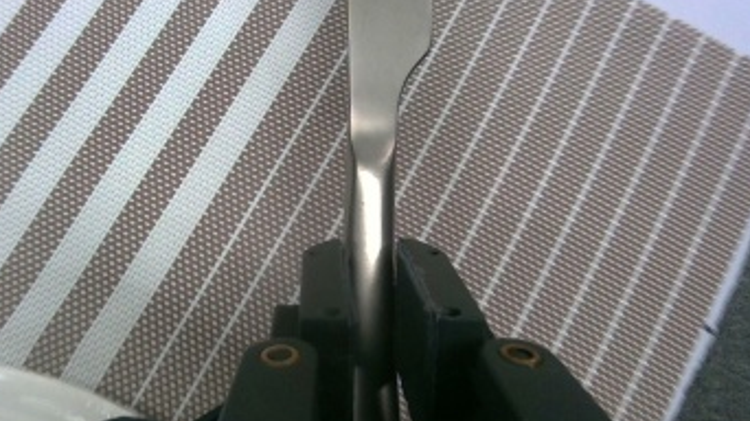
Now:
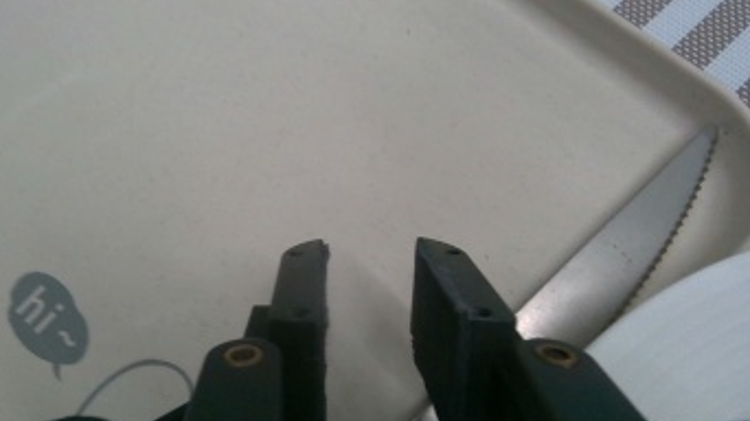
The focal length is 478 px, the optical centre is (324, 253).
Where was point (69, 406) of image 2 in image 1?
out of view
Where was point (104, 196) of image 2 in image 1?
out of view
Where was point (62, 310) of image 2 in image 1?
out of view
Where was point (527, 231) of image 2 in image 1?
out of view
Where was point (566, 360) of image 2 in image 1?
on the gripper
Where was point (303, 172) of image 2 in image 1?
out of view
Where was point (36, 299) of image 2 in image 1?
out of view
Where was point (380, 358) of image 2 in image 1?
out of view
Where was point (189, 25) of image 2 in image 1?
out of view
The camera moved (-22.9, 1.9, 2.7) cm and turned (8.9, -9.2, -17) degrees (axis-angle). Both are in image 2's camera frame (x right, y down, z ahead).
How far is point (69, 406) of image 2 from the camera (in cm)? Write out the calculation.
Match in image 1: out of view, so can't triangulate
Estimated depth ≈ 12.6 cm
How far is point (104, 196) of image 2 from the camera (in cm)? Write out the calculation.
Match in image 1: out of view, so can't triangulate
Estimated depth ≈ 14.4 cm
